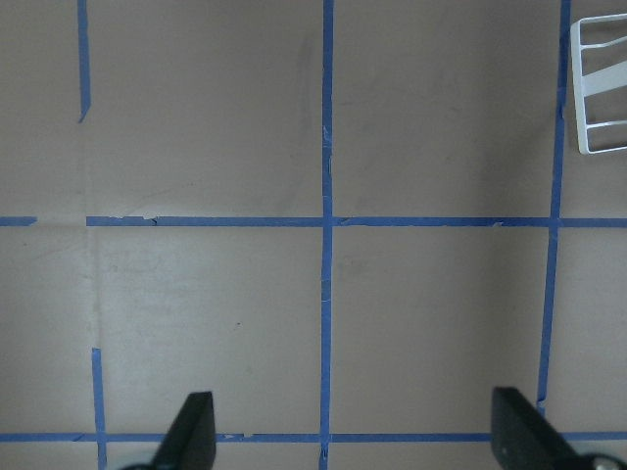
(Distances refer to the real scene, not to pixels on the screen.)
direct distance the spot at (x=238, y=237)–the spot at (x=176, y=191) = 0.079 meters
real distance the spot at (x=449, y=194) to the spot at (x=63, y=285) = 0.416 meters
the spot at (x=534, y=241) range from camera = 0.481 meters
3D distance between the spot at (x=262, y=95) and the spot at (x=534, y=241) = 0.322 meters
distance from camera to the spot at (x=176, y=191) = 0.471 meters
